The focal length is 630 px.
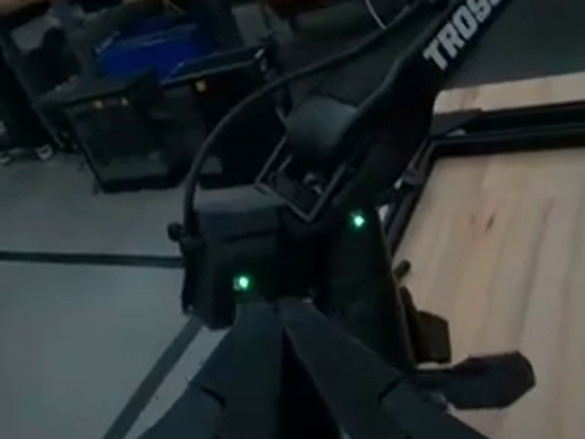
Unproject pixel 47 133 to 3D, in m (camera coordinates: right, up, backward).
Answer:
(-1.548, 0.542, -3.816)

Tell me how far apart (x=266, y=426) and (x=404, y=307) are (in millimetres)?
357

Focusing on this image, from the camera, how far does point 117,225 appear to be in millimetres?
2817

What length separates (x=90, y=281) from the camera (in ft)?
8.116

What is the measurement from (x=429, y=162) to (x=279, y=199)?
438 mm

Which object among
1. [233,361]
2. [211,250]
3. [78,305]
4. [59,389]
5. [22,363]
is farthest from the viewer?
[78,305]

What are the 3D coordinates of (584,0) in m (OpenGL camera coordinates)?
(1.335, 1.014, -3.123)

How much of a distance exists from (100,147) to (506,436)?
2859 millimetres

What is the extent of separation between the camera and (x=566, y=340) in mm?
515

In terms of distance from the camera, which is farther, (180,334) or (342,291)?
(180,334)

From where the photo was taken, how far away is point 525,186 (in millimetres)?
694

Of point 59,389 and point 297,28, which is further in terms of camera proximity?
point 297,28

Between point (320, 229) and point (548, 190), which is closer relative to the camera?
point (320, 229)

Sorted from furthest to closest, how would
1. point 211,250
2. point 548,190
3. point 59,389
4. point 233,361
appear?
point 59,389, point 548,190, point 211,250, point 233,361

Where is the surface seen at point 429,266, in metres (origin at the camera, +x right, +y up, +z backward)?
(0.130, -0.045, -0.634)

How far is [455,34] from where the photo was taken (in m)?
0.379

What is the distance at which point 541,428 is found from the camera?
0.458 m

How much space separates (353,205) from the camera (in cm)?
36.6

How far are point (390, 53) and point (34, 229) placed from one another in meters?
3.019

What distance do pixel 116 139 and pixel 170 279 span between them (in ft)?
3.252

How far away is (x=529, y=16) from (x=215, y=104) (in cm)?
163.6

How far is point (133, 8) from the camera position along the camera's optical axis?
3537 millimetres

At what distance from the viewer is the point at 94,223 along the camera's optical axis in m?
2.910
